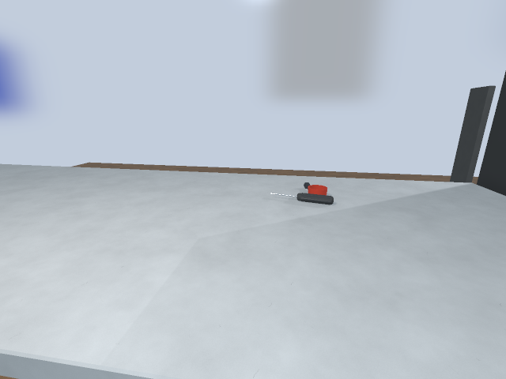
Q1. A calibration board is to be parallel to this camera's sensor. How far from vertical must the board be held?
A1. ~16 deg

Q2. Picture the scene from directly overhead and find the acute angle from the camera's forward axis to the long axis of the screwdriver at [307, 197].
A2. ~69 deg

